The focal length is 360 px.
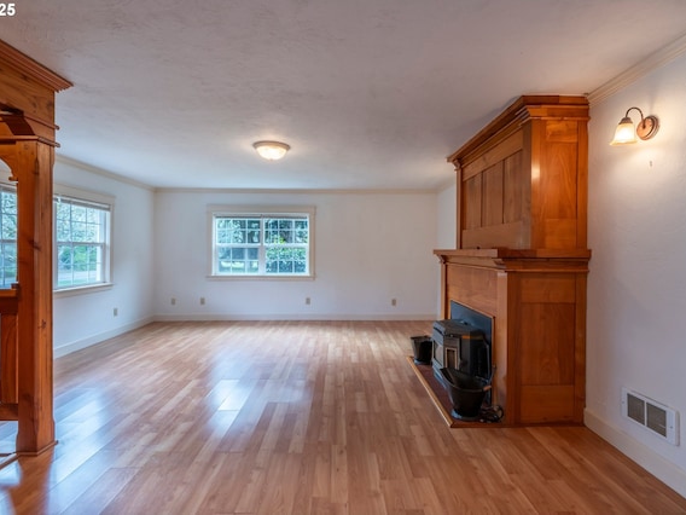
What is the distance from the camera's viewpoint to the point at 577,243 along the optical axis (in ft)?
8.35

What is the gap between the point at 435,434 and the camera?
2.48 meters

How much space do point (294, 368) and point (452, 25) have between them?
335 cm

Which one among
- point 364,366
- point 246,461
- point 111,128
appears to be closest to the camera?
point 246,461

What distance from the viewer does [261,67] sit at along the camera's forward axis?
211cm

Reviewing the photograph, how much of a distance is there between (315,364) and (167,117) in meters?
2.82

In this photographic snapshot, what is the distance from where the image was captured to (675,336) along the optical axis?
6.19 feet

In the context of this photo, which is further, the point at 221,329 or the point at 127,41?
the point at 221,329

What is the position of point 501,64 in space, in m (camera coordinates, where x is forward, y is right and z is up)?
(2.05, 0.92, 1.11)

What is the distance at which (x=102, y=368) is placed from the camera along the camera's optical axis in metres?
3.88

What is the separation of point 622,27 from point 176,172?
495 cm

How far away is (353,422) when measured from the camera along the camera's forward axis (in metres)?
2.64

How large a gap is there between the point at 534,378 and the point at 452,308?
141 cm

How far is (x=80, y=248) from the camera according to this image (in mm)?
4773

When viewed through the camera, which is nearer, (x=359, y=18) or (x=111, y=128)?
(x=359, y=18)

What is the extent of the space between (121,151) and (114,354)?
7.89ft

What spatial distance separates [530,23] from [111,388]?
162 inches

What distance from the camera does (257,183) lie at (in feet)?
18.8

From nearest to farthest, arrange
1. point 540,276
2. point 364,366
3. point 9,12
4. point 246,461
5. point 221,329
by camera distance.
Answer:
1. point 9,12
2. point 246,461
3. point 540,276
4. point 364,366
5. point 221,329

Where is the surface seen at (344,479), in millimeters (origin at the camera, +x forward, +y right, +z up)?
(1978, 12, -1227)

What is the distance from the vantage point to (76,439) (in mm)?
2402

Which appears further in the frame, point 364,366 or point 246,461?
point 364,366

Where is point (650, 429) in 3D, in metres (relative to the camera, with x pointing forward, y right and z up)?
(2.04, 1.77, -0.99)
